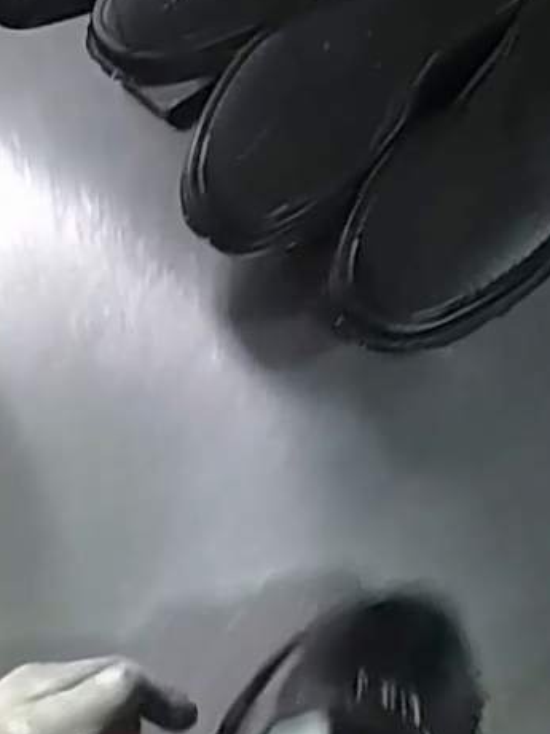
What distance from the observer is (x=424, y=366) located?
1.985 ft

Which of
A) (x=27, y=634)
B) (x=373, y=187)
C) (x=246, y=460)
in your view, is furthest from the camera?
(x=246, y=460)

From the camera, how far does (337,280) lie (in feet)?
1.481

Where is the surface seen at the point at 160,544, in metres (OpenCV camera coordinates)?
(-0.074, 0.115, 0.577)

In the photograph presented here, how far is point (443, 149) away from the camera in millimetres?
473

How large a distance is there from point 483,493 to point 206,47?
13.06 inches

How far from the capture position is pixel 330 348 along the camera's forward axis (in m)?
0.623

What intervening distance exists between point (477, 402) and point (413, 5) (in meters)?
0.258

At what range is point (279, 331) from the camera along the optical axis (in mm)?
632

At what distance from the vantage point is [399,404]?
0.602 m

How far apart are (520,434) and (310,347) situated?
0.155 metres

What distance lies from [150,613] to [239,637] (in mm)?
57

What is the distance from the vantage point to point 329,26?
19.59 inches

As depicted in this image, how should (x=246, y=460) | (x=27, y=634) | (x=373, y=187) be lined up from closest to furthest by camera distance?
(x=373, y=187) < (x=27, y=634) < (x=246, y=460)

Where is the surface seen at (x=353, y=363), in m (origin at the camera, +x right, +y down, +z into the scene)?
(0.054, -0.003, 0.618)

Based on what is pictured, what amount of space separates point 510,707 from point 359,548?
0.418 feet

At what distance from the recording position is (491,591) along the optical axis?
56.6 centimetres

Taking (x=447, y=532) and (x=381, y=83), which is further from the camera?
(x=447, y=532)

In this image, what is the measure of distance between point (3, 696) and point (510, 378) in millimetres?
375

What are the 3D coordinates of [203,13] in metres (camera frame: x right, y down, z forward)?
(-0.041, -0.204, 0.503)

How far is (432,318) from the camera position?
434mm

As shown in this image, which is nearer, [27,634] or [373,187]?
[373,187]

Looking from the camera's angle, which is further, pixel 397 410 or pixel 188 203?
pixel 397 410
